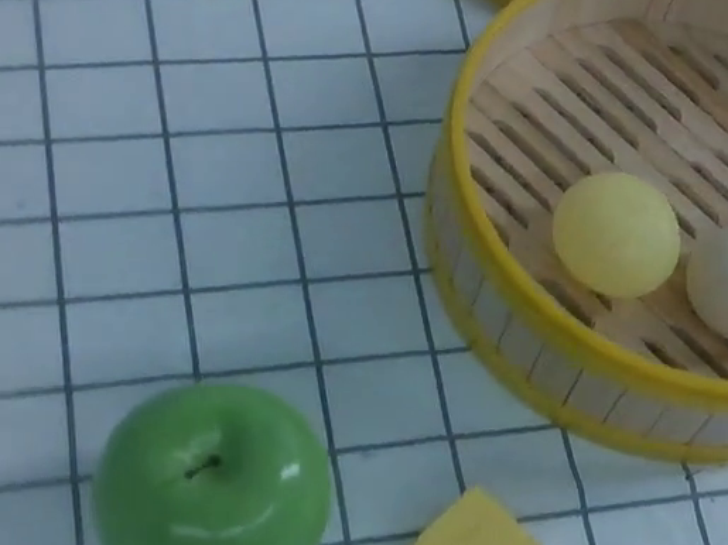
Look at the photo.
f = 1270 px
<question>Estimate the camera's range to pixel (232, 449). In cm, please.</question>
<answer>It's about 42.4cm away.</answer>
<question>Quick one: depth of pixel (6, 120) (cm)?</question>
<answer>It's 56.5cm away.</answer>
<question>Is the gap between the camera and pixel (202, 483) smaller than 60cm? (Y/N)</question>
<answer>Y</answer>
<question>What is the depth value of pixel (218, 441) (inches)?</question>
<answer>Approximately 16.7in.</answer>
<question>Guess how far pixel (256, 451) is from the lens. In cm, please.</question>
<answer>About 42.4cm from the camera.</answer>
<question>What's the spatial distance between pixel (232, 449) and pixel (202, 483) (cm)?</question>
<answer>Roughly 1.5cm.</answer>
